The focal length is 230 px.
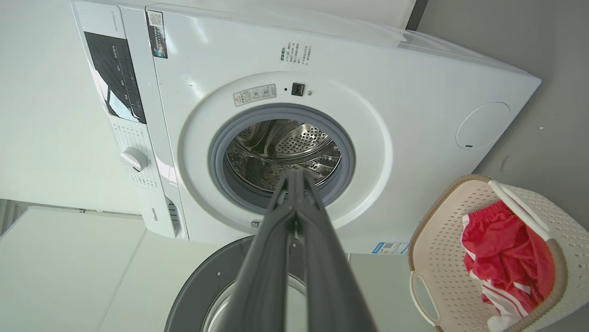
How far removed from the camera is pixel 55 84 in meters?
1.133

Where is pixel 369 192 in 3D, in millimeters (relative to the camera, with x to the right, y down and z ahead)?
(202, 72, 593)

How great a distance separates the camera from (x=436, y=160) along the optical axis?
51.3 cm

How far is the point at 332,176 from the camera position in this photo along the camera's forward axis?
2.048ft

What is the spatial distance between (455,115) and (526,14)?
0.989 feet

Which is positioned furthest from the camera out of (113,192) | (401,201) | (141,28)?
(113,192)

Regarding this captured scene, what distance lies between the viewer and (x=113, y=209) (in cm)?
176.9

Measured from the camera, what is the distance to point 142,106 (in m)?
0.422

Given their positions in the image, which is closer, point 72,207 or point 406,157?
point 406,157

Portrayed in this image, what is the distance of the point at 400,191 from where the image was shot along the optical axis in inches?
22.54

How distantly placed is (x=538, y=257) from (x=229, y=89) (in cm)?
59.8

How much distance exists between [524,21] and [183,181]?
0.844m

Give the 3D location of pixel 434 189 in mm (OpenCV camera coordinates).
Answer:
(363, 62, 575)

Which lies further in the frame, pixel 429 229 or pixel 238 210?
pixel 238 210

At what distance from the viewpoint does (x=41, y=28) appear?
37.17 inches

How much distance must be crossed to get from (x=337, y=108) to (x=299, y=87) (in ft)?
0.280

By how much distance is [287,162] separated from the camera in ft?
3.267

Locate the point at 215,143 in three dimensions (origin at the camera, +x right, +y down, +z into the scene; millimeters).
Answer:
(-161, -46, 483)

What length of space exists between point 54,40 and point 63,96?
30.9 centimetres

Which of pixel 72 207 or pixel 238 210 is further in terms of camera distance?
pixel 72 207

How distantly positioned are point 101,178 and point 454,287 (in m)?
1.959

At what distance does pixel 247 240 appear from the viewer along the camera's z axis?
0.638 m

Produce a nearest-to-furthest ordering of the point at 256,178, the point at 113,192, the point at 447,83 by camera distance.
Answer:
the point at 447,83, the point at 256,178, the point at 113,192
